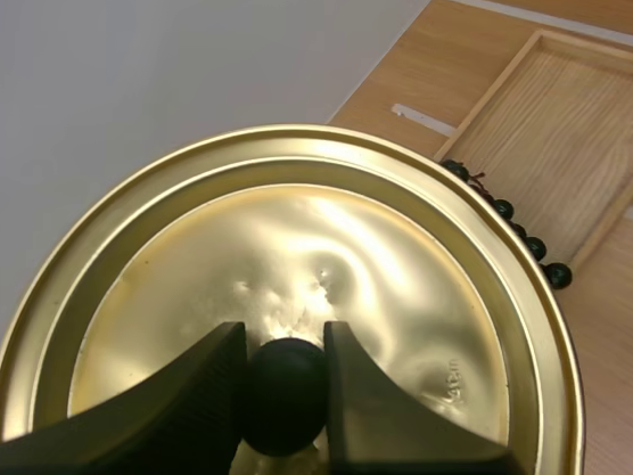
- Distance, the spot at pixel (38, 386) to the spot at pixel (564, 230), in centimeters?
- Best guess: 37.2 cm.
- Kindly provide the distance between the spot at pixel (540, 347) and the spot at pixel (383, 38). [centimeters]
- About 46.6 cm apart.
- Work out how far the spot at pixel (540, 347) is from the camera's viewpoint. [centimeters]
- Around 12.5 cm.
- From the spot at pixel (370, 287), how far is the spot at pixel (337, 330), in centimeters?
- Straight line: 2.4 cm.
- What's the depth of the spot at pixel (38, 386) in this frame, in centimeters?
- Roughly 13.5 cm.
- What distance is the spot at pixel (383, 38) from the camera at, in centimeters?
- The depth is 50.8 cm.
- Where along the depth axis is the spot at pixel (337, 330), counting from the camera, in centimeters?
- 12.2 cm or so.
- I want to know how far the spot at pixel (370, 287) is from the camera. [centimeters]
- I'd estimate 14.1 cm.
